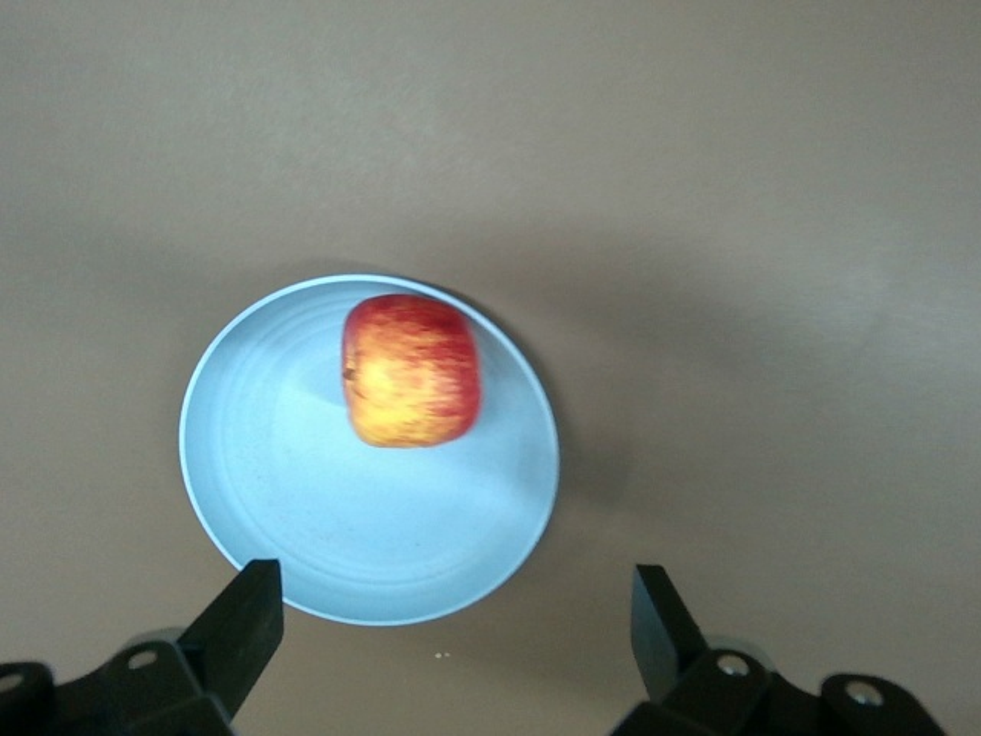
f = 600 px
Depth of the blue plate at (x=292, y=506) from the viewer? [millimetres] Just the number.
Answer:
342
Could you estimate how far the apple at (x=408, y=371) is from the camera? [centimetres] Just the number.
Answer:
25.6
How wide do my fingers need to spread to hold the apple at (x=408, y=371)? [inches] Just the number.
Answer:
2.4
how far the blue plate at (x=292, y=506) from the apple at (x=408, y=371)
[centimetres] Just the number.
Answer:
14.0
